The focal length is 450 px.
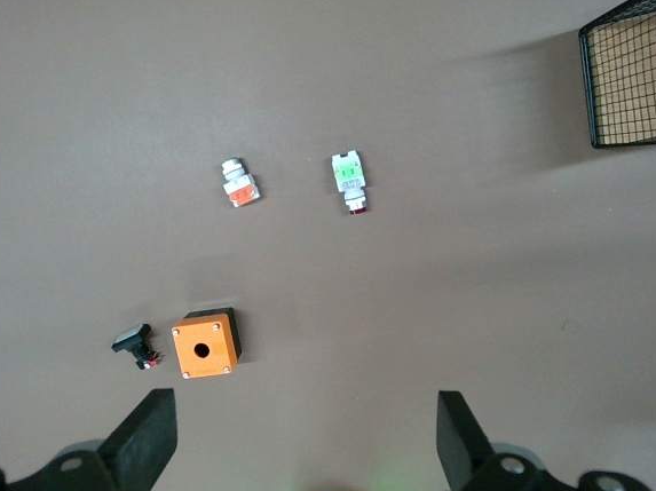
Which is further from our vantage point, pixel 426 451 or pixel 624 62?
pixel 426 451

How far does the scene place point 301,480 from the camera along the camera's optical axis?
0.72 meters

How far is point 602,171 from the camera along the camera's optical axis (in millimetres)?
605

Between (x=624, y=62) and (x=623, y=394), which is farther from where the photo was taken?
(x=623, y=394)

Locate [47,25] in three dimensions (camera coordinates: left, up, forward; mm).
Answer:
(381, 299, 605)

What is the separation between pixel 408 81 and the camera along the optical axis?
597 mm

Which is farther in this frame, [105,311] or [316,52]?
[105,311]

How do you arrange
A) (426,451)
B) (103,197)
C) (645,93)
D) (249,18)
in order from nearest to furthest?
(645,93)
(249,18)
(103,197)
(426,451)

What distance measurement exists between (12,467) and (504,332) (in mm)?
830

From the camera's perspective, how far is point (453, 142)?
23.96 inches

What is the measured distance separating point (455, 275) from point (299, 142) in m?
0.29

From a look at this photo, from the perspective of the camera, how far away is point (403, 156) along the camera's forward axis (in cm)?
61.5

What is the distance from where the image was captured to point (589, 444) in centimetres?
68.3

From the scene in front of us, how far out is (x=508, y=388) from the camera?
672 millimetres

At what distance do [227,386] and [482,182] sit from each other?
1.610 feet

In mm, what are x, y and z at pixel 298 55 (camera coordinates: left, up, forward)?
(40, 256, 597)

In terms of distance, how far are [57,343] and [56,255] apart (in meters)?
0.14

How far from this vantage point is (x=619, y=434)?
677 millimetres

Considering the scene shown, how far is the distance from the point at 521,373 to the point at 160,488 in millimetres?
615

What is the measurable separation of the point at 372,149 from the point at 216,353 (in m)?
0.36

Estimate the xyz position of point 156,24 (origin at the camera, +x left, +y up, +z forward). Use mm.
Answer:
(231, 298, 599)

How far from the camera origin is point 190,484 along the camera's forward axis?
73.2cm

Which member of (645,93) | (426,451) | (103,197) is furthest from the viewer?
(426,451)
